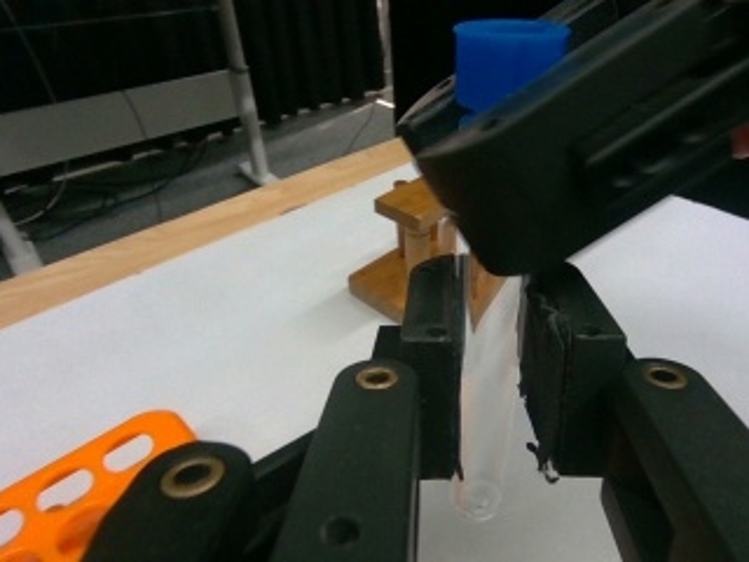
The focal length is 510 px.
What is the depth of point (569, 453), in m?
0.081
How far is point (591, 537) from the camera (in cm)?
22.3
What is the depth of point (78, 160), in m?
1.817
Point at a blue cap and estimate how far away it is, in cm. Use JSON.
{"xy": [509, 50], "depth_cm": 6.4}
